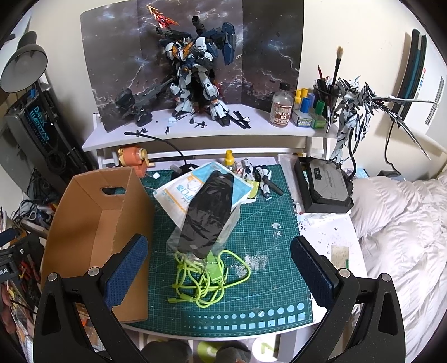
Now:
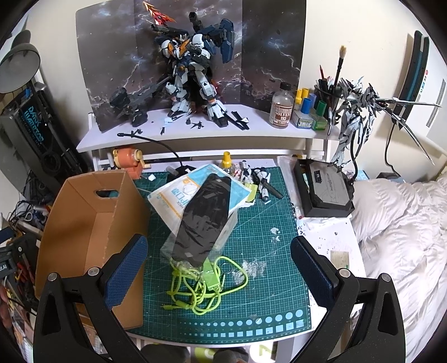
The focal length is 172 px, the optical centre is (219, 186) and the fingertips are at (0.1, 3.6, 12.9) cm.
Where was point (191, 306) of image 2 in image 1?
[195, 299]
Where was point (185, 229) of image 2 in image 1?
[190, 223]
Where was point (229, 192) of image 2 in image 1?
[231, 188]
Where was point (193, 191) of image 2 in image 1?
[197, 187]
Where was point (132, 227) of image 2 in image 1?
[138, 223]
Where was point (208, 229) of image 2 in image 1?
[212, 223]
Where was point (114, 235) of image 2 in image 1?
[121, 231]
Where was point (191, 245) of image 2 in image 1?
[196, 238]
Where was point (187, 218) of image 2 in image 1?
[191, 212]
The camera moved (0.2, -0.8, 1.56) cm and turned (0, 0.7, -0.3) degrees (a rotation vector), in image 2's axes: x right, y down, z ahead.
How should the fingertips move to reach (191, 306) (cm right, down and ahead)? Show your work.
In image 1: (195, 299)
Lens distortion: too large to triangulate
Depth by eye ≈ 26.8 cm
Right of the camera ≈ -5.4 cm
Down from the camera ≈ 23.1 cm
From the fingertips = (right, down, depth) − fingertips = (-5.4, 23.1, 26.8) − (0.1, 3.6, 12.9) = (-5.5, 19.5, 13.9) cm
Would the fingertips close on that exact spot? no
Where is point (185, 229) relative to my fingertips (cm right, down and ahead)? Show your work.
In image 1: (190, 223)
Lens distortion: small
Without the rotation = (190, 223) rotated by (0, -0.7, 0.3) degrees = (188, 223)
Parallax in y = 223 − 229 = -6 px, too small to triangulate
Depth by eye ≈ 28.7 cm
Right of the camera ≈ -5.9 cm
Down from the camera ≈ 7.4 cm
From the fingertips = (right, down, depth) − fingertips = (-5.9, 7.4, 28.7) − (0.1, 3.6, 12.9) = (-6.0, 3.8, 15.8) cm
Would the fingertips close on that exact spot? no
